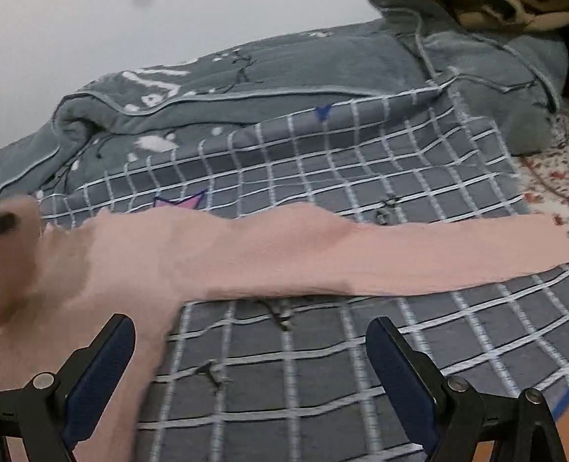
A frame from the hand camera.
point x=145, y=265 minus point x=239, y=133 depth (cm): -9.5
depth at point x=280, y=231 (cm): 26.2
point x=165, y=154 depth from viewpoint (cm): 40.5
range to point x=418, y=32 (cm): 36.7
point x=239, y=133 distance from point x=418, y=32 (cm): 32.5
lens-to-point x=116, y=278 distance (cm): 28.3
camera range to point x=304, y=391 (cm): 15.7
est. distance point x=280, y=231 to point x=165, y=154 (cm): 24.5
